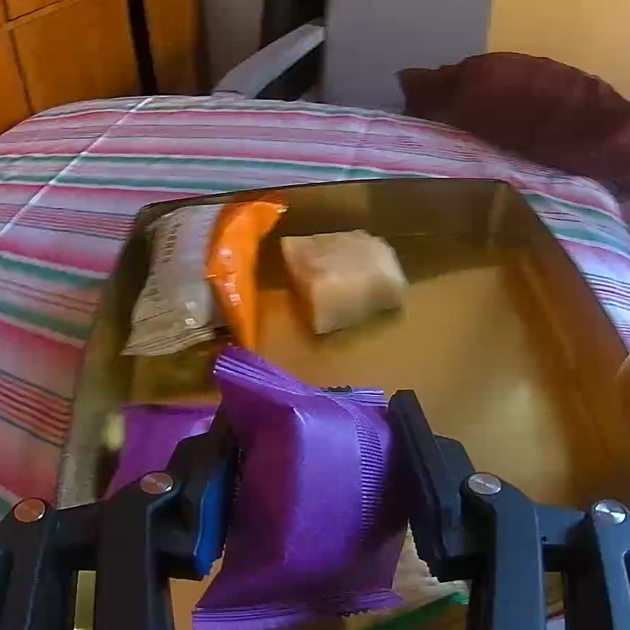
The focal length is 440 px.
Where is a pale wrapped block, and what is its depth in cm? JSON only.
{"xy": [342, 277], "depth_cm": 25.3}
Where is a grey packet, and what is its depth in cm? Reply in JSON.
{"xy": [176, 287], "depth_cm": 22.6}
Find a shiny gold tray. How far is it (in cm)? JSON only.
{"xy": [542, 242], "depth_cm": 26.6}
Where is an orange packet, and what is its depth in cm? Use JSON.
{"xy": [240, 258], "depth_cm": 24.7}
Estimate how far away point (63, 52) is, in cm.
73.9
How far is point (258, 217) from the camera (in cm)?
27.3
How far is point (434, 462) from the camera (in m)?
0.085
